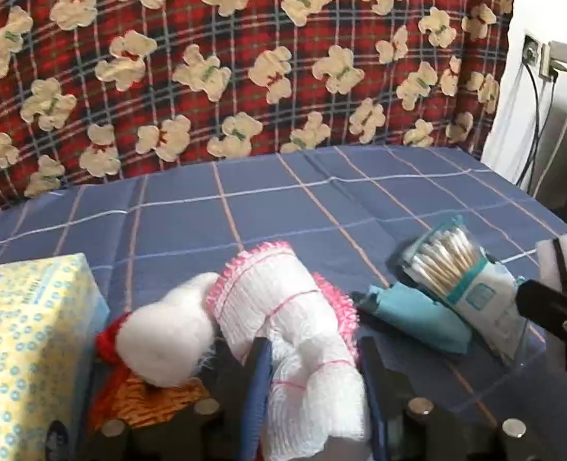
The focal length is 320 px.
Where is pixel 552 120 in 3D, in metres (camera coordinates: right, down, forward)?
(0.663, -0.311, 0.546)

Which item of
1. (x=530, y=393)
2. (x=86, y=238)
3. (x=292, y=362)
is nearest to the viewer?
(x=292, y=362)

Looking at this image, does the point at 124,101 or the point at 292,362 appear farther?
the point at 124,101

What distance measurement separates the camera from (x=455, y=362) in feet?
0.517

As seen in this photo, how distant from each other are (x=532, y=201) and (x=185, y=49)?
1.687 feet

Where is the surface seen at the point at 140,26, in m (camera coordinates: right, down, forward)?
(-0.169, -0.238, 0.281)

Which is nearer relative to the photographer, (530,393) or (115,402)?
(115,402)

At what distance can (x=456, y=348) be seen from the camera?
0.153 m

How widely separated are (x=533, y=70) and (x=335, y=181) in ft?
2.033

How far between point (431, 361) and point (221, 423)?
141mm

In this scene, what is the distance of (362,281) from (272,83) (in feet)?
0.980

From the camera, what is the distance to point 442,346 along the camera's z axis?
156 millimetres

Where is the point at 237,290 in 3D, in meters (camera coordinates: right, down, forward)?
(-0.019, 0.024, 0.126)

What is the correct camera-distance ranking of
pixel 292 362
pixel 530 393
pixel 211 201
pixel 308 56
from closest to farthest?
pixel 292 362 < pixel 530 393 < pixel 211 201 < pixel 308 56

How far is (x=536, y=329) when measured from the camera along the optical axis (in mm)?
172

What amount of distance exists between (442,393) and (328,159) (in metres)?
0.338

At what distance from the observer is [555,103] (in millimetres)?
525

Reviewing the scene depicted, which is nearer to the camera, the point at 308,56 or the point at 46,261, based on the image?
the point at 46,261

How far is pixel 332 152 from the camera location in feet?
1.458

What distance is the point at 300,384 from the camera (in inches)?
3.72

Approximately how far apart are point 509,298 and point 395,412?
5.65 inches

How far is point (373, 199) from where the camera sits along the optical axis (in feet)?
1.076

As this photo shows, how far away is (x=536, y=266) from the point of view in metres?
0.238
